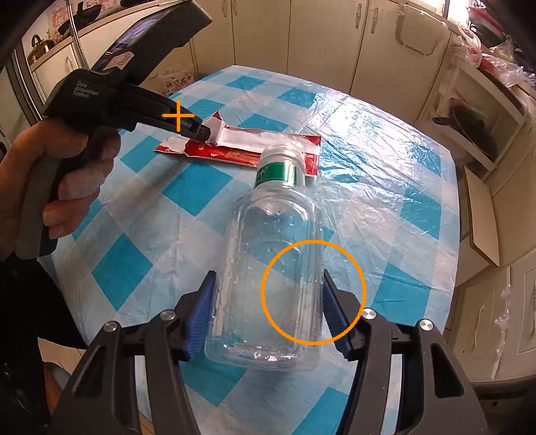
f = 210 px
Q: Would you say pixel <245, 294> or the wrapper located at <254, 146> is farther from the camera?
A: the wrapper located at <254, 146>
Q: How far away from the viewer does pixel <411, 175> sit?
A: 20.6 cm
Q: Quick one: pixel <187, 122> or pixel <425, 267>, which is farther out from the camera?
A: pixel <425, 267>
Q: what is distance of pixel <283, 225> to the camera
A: 12.1 cm
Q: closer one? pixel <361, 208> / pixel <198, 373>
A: pixel <198, 373>
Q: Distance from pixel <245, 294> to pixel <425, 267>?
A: 16.7 cm
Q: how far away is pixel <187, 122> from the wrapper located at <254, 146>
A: 10.2 cm
